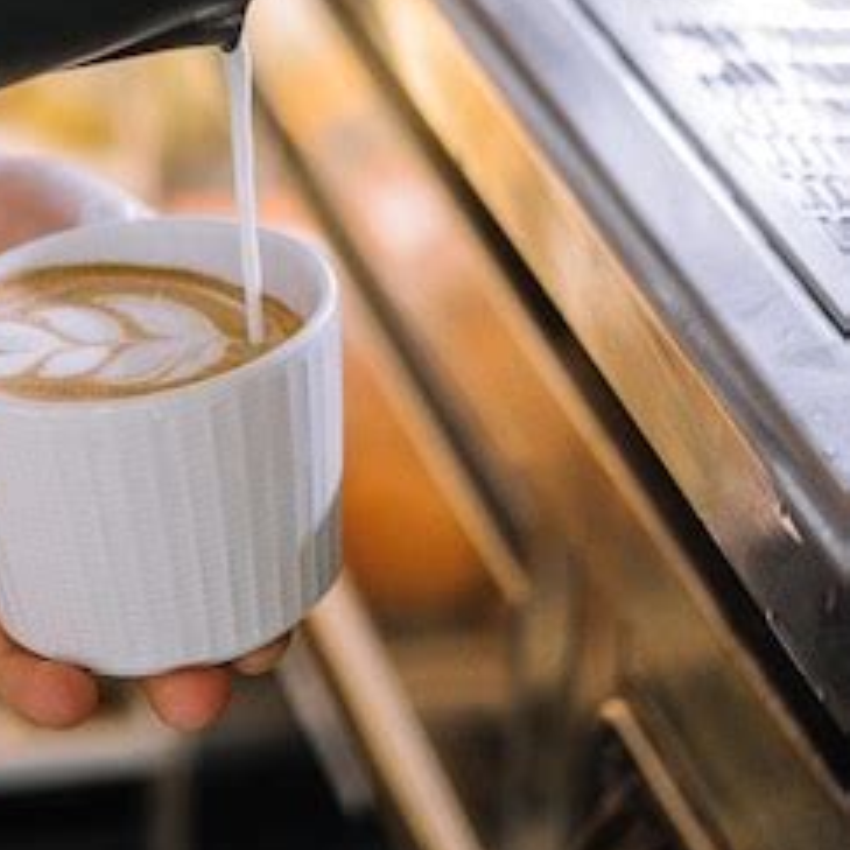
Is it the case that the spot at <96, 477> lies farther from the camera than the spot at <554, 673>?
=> No
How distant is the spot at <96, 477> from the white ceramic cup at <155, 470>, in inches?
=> The 3D distance between the white ceramic cup at <155, 470> and the spot at <96, 477> comes to 0.4 inches.
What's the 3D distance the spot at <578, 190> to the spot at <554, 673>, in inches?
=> The vector from the spot at <578, 190> to the spot at <554, 673> has a length of 5.5 inches.
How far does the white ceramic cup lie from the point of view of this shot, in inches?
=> The z-distance from the camera to the white ceramic cup is 33.9 inches.
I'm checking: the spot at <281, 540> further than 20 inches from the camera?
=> Yes
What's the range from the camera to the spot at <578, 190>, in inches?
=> The spot at <578, 190> lies at roughly 37.8 inches from the camera.
